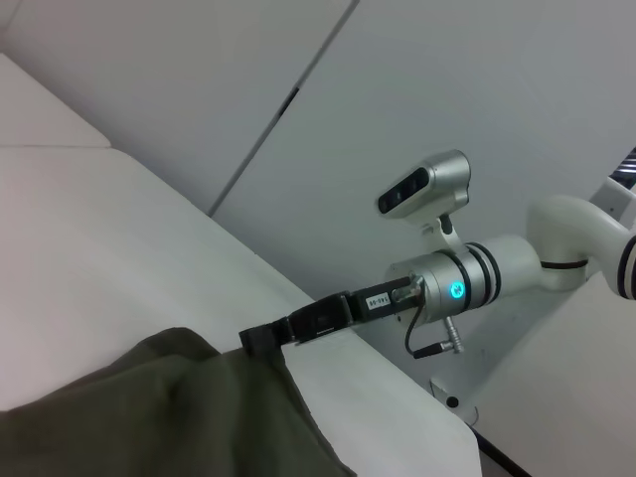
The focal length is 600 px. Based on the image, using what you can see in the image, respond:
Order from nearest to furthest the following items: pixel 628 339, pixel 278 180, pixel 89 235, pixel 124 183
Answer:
1. pixel 89 235
2. pixel 124 183
3. pixel 278 180
4. pixel 628 339

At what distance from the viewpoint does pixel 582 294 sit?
2096 millimetres

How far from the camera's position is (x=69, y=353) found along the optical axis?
397mm

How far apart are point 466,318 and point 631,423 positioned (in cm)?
176.9

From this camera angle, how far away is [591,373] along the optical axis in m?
2.16

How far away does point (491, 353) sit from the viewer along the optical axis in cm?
208.2

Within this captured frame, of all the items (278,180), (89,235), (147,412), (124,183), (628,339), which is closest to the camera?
(147,412)

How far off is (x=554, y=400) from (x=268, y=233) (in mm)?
1763

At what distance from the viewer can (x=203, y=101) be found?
0.83 meters

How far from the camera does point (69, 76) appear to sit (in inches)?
33.98

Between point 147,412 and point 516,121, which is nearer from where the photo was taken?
point 147,412

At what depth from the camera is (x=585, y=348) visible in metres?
2.13

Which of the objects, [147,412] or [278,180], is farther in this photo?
[278,180]

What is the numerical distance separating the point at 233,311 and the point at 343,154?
29.7 cm

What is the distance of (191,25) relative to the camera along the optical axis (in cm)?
81.6

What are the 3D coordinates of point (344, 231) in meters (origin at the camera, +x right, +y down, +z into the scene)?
(0.045, -0.016, 0.823)

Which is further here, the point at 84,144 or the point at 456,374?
the point at 456,374

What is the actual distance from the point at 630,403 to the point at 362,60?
193.8cm

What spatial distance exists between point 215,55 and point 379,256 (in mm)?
350

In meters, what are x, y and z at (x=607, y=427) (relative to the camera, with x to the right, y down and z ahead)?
(1.071, 0.672, 2.211)

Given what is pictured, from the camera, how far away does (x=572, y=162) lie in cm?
76.1

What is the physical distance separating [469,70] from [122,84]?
18.44 inches

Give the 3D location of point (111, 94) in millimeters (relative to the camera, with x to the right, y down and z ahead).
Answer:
(-280, -207, 855)
